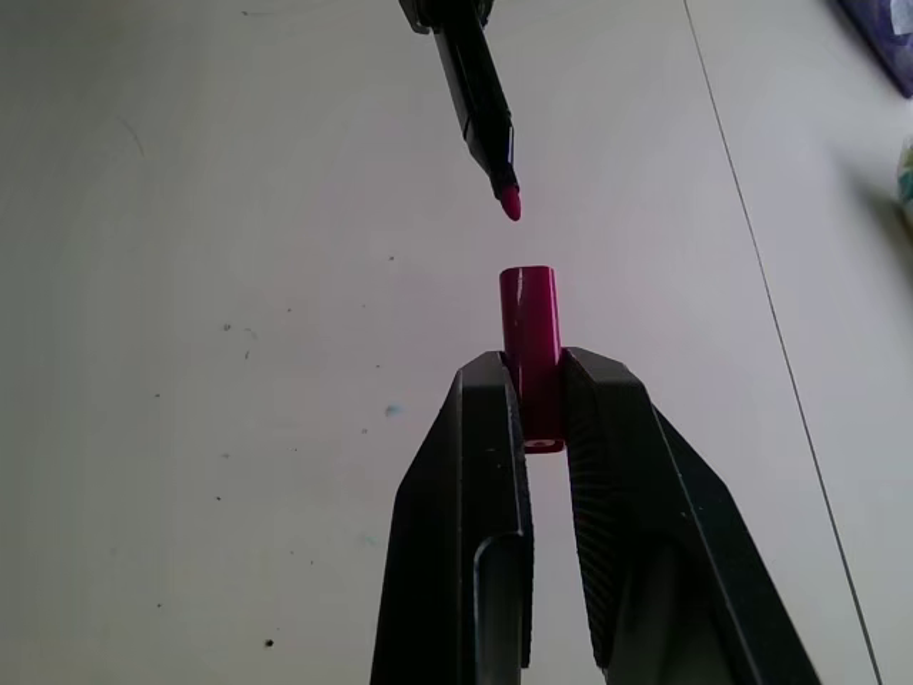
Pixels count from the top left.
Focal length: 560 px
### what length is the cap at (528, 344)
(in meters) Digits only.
0.033

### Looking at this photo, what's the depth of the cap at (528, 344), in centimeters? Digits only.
9.8

